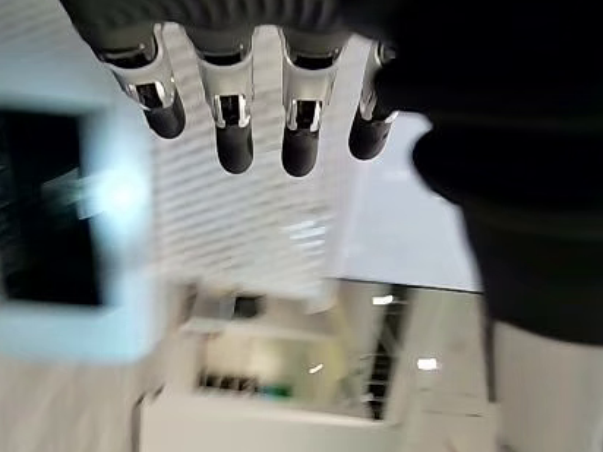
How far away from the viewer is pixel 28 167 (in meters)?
0.32

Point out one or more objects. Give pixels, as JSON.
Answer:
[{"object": "washer panel", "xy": [46, 212]}]

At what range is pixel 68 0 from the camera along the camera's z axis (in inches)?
5.53

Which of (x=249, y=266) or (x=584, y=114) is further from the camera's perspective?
(x=249, y=266)

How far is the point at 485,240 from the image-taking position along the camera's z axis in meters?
0.10

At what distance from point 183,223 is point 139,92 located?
171 millimetres

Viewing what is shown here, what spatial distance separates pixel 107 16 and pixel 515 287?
0.466ft

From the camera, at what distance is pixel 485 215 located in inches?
3.38

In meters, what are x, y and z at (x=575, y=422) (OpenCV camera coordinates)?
(0.084, 0.060, 0.140)

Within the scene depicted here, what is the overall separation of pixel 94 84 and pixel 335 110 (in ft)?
0.55

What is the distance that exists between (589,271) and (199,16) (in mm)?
122

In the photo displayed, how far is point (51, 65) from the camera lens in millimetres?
307

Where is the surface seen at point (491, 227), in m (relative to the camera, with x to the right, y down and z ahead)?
(0.036, 0.000, 0.089)

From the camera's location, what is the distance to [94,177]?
33.2 cm

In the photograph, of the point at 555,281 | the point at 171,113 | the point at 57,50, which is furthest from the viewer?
the point at 57,50

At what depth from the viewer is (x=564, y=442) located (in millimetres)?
147

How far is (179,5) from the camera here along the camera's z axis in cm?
13.5
